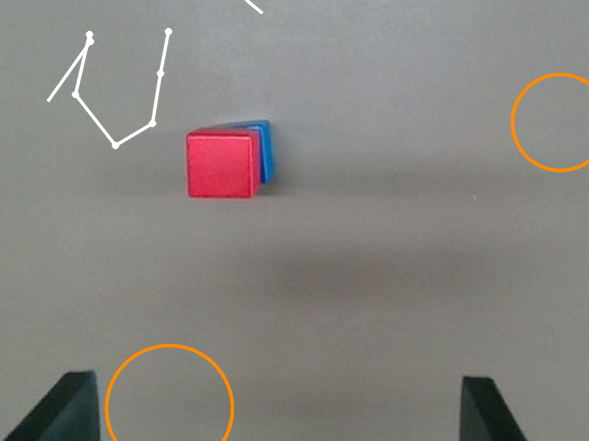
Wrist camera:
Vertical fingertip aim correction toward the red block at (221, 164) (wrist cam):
Up
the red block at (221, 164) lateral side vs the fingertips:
Left
